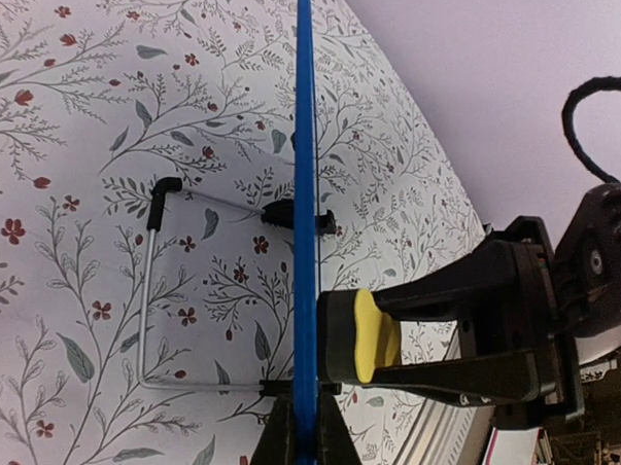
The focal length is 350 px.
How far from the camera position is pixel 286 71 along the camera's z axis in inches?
16.11

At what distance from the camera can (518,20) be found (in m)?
0.52

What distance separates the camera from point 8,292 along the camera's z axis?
0.16 meters

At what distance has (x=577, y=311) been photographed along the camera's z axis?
0.299ft

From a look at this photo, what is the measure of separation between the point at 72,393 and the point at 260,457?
17.5 cm

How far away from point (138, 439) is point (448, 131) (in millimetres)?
767

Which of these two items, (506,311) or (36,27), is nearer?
(506,311)

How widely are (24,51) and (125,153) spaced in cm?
13.3

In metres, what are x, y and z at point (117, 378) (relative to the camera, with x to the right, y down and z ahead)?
(-0.122, 0.093, 0.187)

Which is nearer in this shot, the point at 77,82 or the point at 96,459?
the point at 96,459

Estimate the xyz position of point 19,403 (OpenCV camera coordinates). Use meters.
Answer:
(-0.169, 0.101, 0.138)

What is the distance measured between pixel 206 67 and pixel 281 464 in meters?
0.35

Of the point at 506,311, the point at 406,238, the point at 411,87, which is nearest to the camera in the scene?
the point at 506,311

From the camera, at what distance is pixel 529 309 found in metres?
0.13

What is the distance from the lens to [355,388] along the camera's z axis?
0.32 m

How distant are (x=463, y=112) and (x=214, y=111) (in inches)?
22.66

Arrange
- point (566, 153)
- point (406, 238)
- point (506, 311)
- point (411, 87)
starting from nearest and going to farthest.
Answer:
point (506, 311) → point (406, 238) → point (566, 153) → point (411, 87)

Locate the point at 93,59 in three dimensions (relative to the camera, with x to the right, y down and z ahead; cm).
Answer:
(-18.5, -14.8, 23.5)

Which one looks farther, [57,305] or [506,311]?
[57,305]

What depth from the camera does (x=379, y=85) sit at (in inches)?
22.94

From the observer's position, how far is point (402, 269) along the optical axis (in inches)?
17.21

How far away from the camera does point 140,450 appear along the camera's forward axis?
0.18 meters

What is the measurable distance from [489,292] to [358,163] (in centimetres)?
32.7
